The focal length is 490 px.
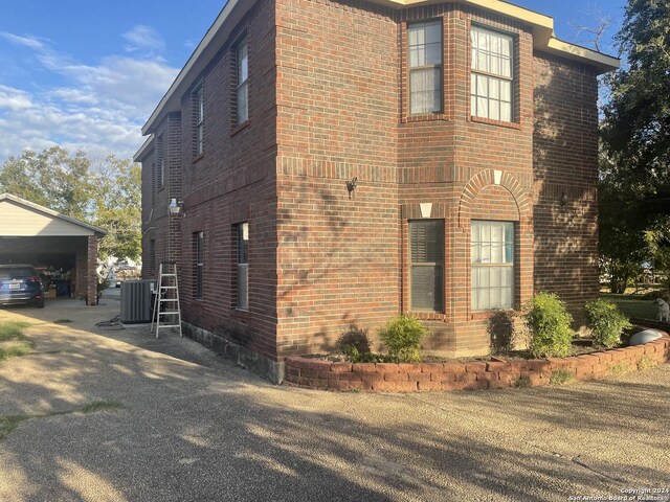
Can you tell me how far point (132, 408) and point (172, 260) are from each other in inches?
288

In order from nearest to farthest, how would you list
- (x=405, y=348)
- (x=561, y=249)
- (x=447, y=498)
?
(x=447, y=498), (x=405, y=348), (x=561, y=249)

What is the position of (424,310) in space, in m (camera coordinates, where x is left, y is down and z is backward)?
(-1.40, 0.92, -7.66)

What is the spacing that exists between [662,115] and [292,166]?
773 cm

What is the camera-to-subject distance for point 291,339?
6789mm

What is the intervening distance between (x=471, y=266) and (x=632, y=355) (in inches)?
105

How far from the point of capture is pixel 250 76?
25.8ft

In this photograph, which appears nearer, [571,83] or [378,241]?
[378,241]

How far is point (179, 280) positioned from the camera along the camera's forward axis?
1234 centimetres

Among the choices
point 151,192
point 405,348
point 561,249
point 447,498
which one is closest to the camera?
point 447,498

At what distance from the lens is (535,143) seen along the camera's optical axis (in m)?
9.26

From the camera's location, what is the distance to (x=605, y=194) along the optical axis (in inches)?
480

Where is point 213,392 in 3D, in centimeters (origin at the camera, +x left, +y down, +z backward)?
(159, 185, -640)

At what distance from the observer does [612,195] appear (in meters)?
12.0

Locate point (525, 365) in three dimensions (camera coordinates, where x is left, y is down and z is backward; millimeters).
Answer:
(-2506, 1512, -6477)

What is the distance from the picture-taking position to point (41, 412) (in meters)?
5.66

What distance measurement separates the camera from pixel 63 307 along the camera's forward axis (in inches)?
744

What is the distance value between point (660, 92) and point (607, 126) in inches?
77.8

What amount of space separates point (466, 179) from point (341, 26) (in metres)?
2.97

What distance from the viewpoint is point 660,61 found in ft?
29.7

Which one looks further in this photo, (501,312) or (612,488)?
(501,312)

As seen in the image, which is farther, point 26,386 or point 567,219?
point 567,219

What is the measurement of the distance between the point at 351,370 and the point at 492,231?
136 inches
